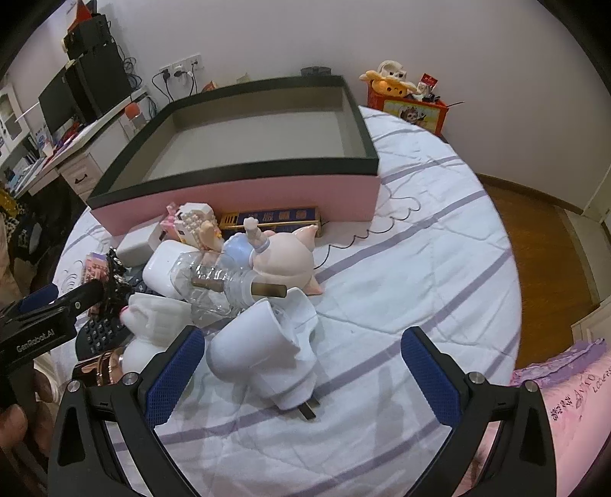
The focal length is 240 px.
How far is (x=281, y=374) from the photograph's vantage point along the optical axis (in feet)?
0.329

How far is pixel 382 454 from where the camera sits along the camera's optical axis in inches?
3.81

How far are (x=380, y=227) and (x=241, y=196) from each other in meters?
0.111

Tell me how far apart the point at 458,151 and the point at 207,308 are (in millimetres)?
1527

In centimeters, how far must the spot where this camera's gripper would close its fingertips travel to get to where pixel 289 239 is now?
5.2

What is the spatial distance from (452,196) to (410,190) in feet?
0.154

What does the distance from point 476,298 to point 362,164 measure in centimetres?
13.0

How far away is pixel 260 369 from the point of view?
0.098m

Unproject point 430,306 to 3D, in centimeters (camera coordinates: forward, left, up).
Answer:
(14.2, -8.9, -3.0)

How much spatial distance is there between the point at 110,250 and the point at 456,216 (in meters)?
0.338

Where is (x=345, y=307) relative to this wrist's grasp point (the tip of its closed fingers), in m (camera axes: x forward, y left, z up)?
(0.020, -0.027, 0.007)

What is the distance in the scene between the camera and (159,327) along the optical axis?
0.111 m

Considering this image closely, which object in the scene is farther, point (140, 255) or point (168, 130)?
point (168, 130)

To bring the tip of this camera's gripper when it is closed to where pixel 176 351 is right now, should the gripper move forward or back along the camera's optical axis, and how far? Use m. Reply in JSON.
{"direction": "back", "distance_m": 0.046}

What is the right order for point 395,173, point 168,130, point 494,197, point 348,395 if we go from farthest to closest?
point 494,197 > point 168,130 > point 395,173 > point 348,395

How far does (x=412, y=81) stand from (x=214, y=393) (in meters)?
1.280

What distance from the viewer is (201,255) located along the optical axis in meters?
0.157

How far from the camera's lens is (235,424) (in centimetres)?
11.3

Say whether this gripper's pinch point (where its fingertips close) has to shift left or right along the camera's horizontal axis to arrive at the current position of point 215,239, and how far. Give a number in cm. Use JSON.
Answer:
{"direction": "left", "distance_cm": 6.0}

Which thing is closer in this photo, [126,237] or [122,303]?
[122,303]

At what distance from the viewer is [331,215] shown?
18.1cm

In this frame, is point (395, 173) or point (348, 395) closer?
point (348, 395)

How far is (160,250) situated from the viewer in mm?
154

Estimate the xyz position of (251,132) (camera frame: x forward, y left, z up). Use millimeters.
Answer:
(274, 66, 172)

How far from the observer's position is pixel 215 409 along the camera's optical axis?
0.118 m

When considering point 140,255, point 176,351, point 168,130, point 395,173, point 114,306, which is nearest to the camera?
point 176,351

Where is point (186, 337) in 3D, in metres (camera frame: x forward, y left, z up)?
(0.094, 0.052, -0.034)
